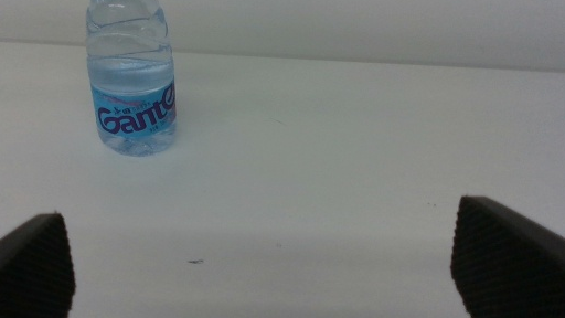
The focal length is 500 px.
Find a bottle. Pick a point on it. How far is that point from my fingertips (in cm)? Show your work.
Where the fingertips would meet: pixel (267, 257), depth ≈ 11.9 cm
Bottle: pixel (128, 48), depth ≈ 36.7 cm
Ahead = object depth - fingertip depth = 36.7 - 11.9 = 24.8 cm
Right of the fingertips ≈ -8.7 cm
Down from the fingertips ≈ -8.7 cm
Straight-line distance = √(ahead² + right² + down²) = √(24.8² + (-8.7)² + (-8.7)²) = 27.7 cm
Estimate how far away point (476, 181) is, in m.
0.412
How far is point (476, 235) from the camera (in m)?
0.109
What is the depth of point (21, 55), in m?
0.560
